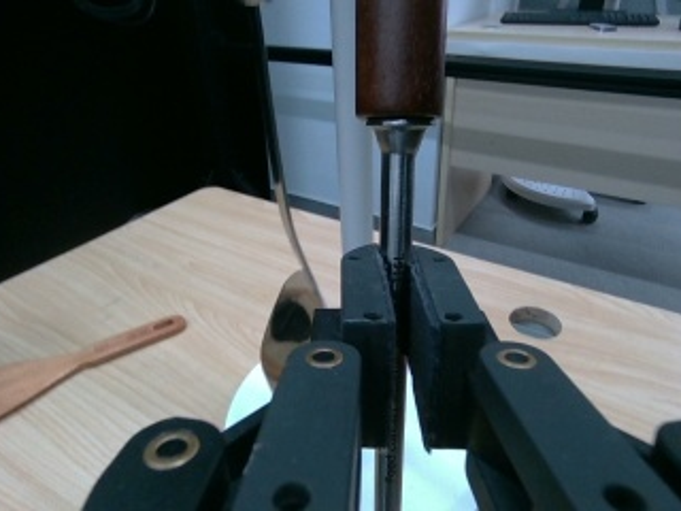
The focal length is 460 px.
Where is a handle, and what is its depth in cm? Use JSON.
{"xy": [401, 26], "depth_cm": 8.9}
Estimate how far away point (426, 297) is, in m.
0.088
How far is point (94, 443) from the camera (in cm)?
35.1
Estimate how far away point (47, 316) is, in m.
0.487
